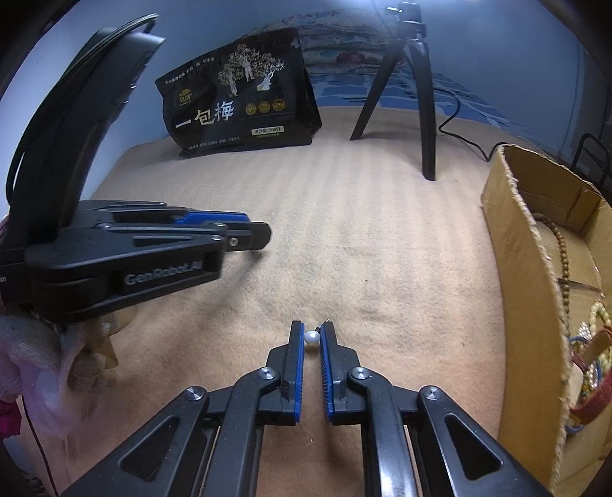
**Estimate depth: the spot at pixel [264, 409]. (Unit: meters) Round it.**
approx. 0.06 m

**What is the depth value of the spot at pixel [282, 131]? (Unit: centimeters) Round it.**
approx. 27 cm

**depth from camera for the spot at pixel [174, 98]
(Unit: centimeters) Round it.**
approx. 25 cm

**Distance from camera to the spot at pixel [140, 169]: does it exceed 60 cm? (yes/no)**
no

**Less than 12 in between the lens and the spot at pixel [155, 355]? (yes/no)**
yes

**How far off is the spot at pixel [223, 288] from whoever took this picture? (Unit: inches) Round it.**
approx. 6 in

